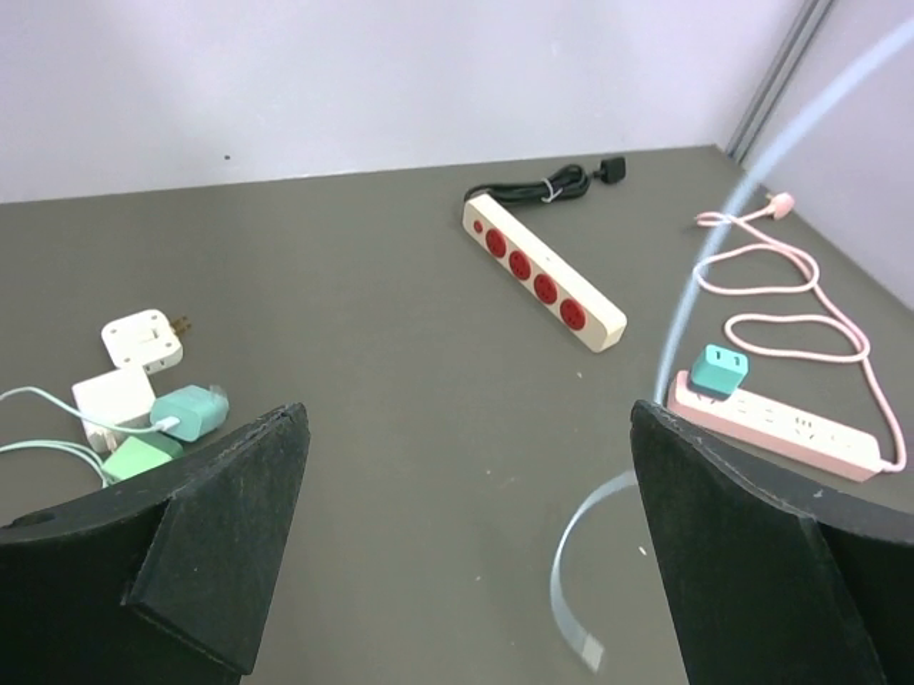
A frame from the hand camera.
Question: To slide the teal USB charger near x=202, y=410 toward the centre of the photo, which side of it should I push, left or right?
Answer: left

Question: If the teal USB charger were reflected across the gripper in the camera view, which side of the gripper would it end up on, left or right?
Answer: right

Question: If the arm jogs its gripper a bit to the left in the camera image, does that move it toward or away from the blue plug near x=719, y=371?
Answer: away from

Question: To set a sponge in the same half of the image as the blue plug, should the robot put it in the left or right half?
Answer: right

